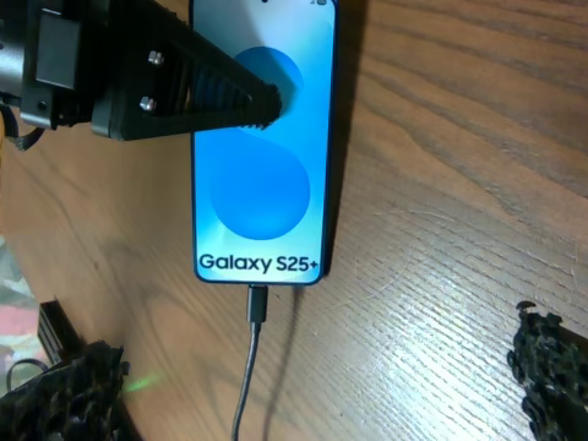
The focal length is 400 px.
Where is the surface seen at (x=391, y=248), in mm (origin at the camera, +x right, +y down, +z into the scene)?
(51, 14, 206)

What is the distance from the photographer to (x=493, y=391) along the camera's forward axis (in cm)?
17.5

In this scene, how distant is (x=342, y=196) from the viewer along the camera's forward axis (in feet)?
0.738

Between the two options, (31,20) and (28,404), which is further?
(31,20)

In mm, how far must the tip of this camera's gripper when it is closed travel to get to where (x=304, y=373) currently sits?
171

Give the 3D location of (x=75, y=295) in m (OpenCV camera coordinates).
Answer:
(-0.291, 0.100, 0.532)

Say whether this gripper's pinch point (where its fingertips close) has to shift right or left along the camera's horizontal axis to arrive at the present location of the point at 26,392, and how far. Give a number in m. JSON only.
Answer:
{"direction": "left", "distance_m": 0.049}

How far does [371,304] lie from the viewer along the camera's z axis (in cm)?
21.6

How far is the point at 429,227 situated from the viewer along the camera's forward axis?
0.191 metres

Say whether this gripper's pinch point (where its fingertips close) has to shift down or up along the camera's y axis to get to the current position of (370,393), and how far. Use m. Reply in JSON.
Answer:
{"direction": "down", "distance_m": 0.062}

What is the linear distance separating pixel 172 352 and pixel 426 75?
1.035ft

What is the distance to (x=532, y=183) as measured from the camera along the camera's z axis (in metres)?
0.160

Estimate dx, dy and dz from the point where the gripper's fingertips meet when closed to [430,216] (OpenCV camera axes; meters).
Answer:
(0.065, -0.036, 0.096)

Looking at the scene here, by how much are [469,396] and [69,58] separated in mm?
228

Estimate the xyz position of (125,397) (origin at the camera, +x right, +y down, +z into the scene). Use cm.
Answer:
(-18.7, 19.7, 44.3)

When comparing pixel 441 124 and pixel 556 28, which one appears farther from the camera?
pixel 441 124

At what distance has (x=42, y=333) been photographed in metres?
0.578

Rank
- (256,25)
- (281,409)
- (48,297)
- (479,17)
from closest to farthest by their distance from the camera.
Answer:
(479,17) < (256,25) < (281,409) < (48,297)

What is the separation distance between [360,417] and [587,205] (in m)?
0.159

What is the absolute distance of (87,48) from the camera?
0.164 metres

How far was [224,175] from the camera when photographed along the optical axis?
22.1 centimetres

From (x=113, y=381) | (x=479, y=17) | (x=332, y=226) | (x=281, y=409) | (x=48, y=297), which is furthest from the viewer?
(x=48, y=297)

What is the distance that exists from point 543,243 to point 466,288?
38 mm

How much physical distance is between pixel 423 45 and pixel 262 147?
95mm

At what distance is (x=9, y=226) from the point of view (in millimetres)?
762

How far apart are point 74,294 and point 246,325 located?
14.09 inches
